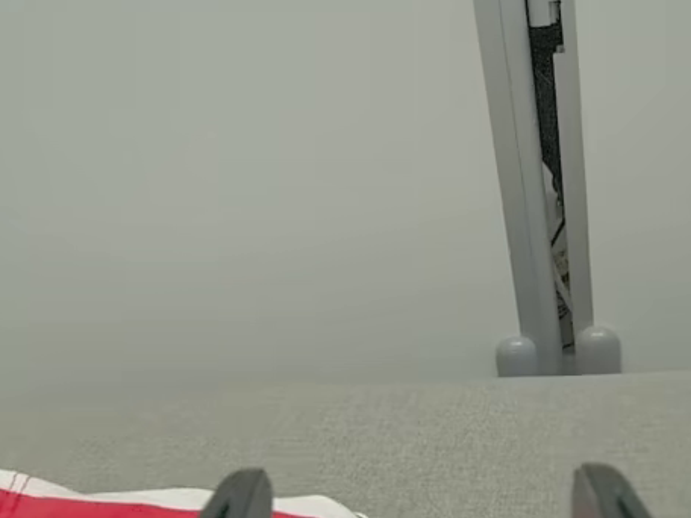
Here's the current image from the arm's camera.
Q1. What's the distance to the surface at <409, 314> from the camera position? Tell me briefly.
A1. Somewhere near 0.673m.

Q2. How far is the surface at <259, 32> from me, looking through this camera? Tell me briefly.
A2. Somewhere near 0.630m.

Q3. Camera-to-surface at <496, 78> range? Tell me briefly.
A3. Roughly 0.585m from the viewpoint.

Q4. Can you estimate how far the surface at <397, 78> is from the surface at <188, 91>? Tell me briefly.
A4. Best guess: 0.176m.

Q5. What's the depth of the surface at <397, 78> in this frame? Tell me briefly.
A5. Somewhere near 0.608m.

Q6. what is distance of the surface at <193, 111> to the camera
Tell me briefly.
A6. 0.669m.

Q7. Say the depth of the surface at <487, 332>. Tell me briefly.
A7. Roughly 0.657m from the viewpoint.

